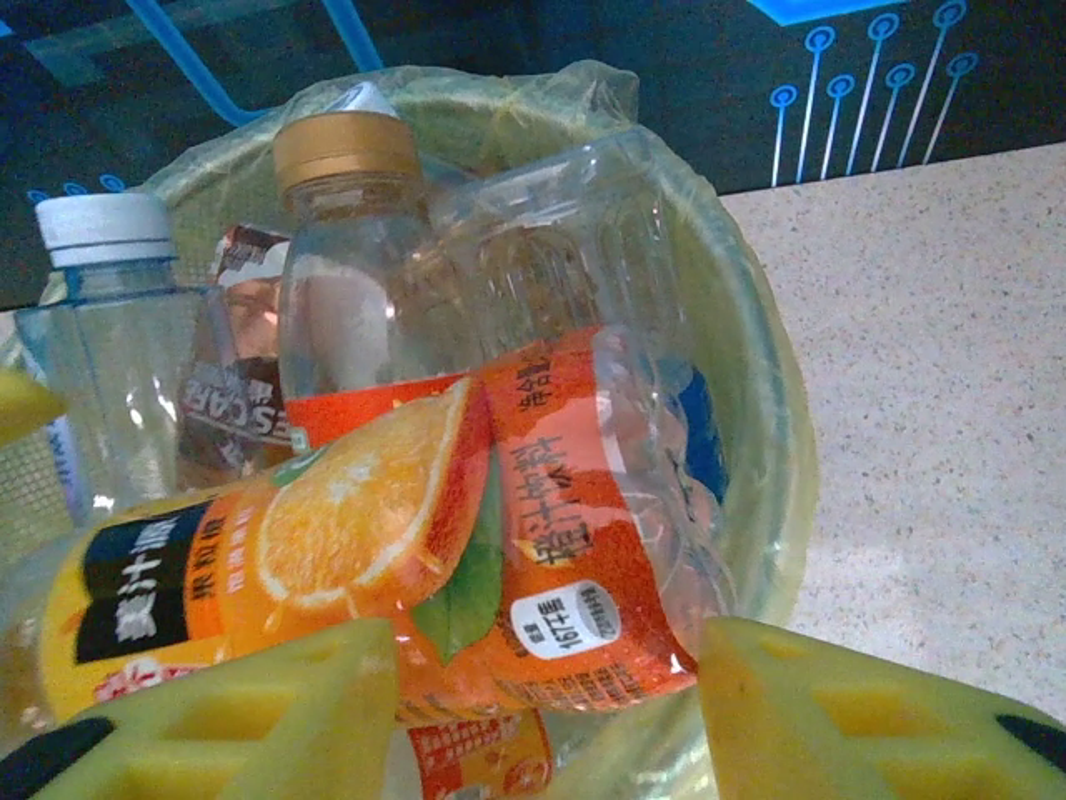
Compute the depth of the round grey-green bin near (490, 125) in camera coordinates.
Roughly 22.8 cm.
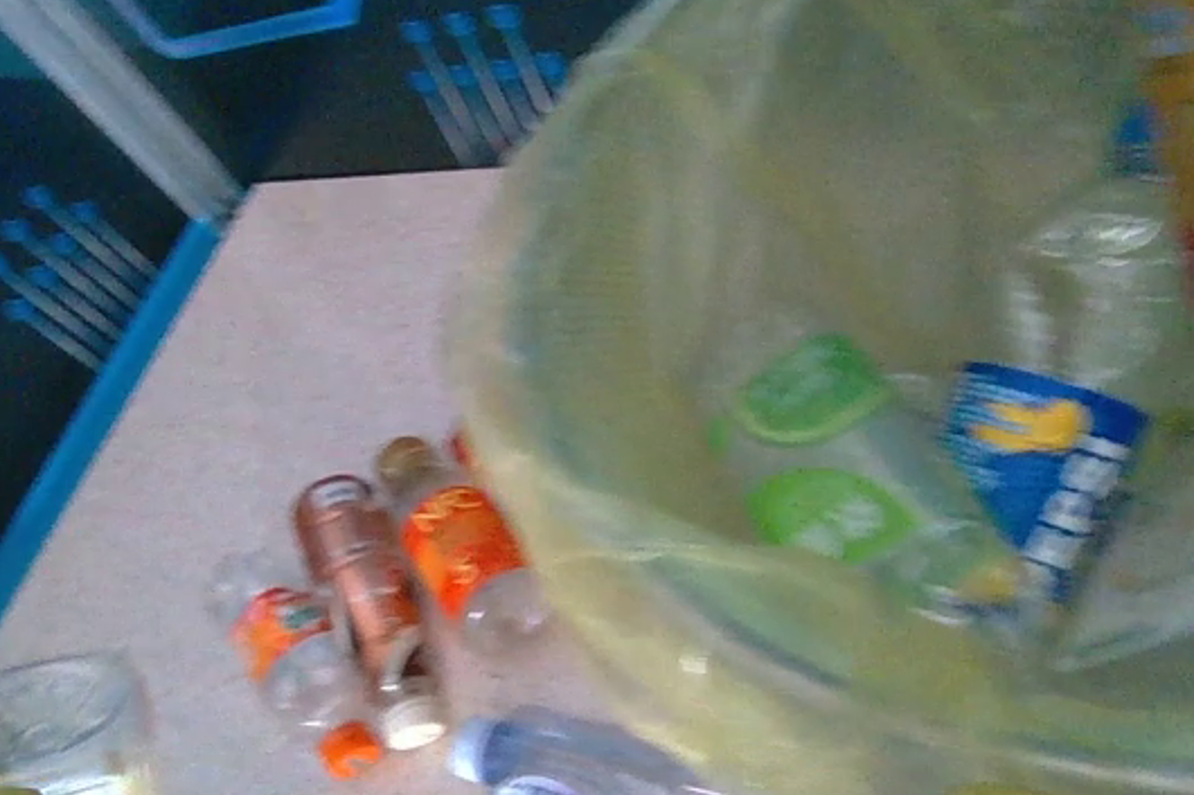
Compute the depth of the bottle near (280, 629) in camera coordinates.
Roughly 51.2 cm.
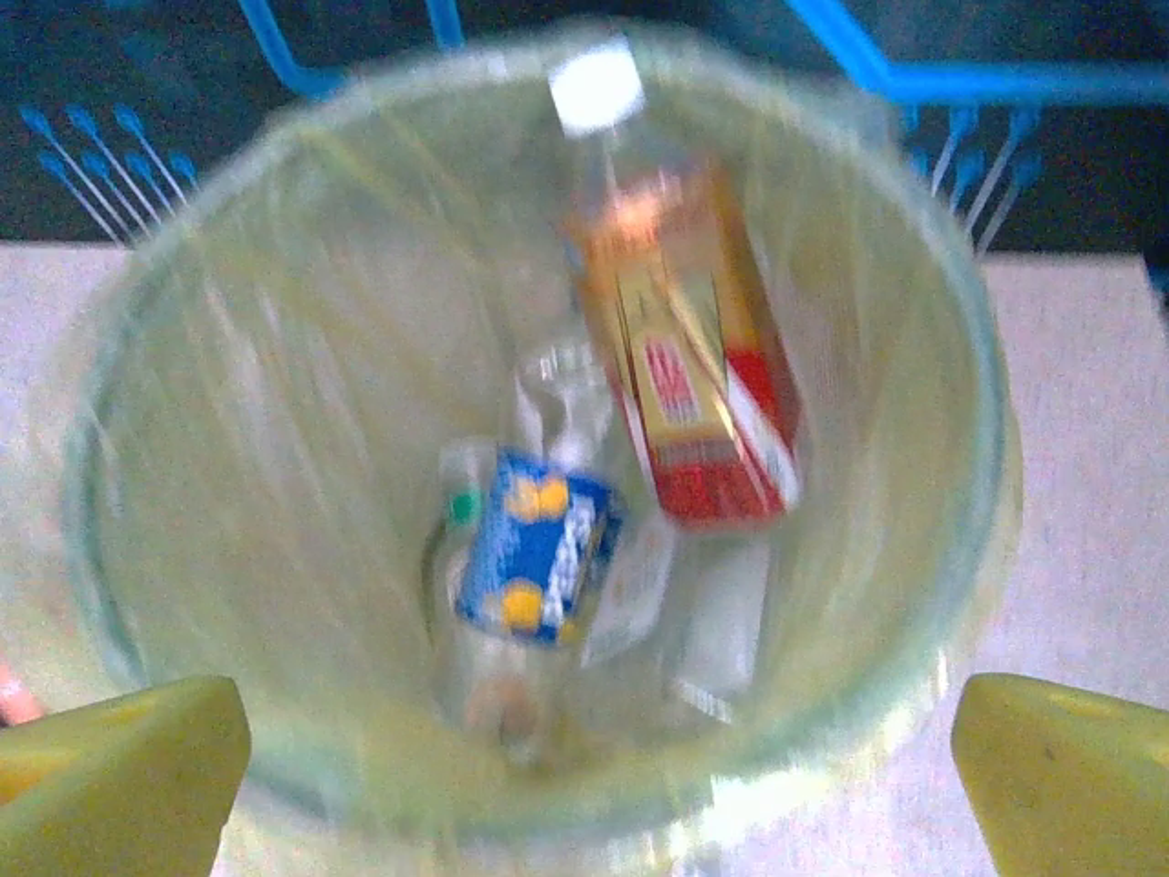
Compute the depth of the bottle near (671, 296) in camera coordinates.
Roughly 24.8 cm.
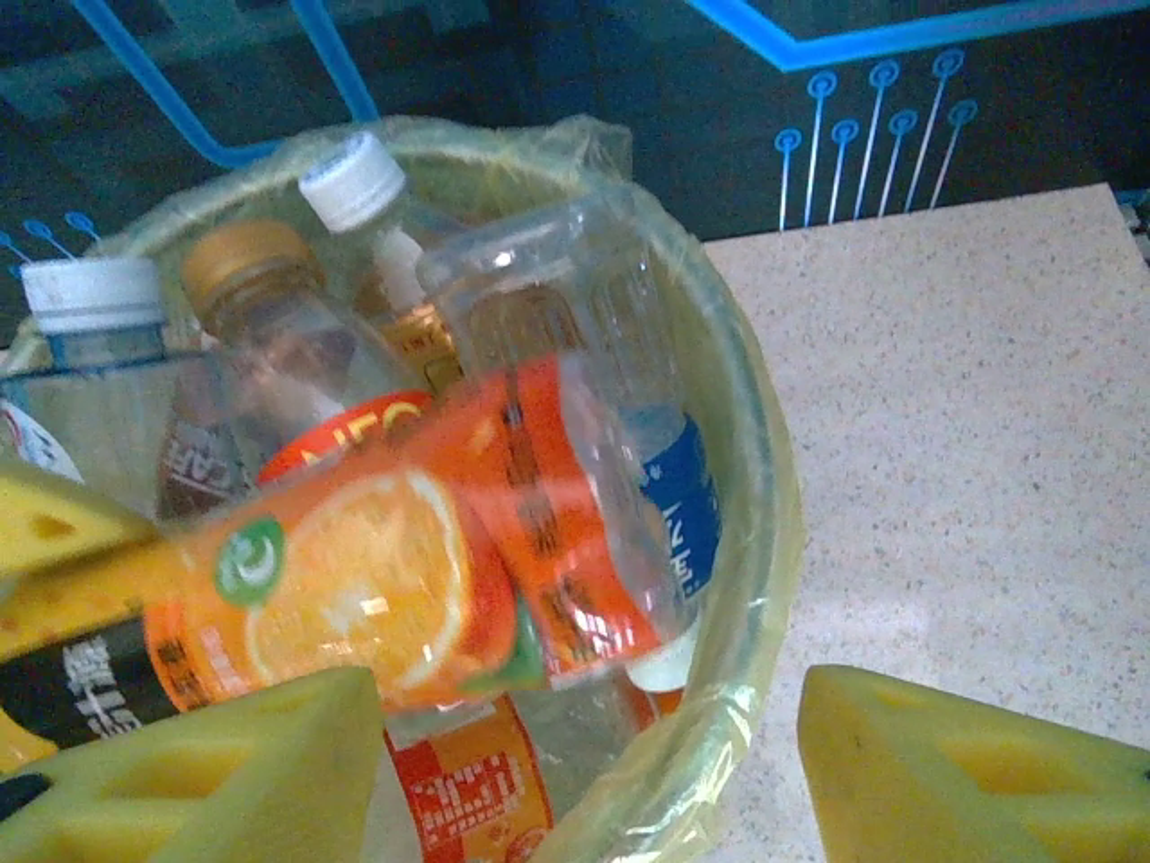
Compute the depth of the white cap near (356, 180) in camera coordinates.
Roughly 21.5 cm.
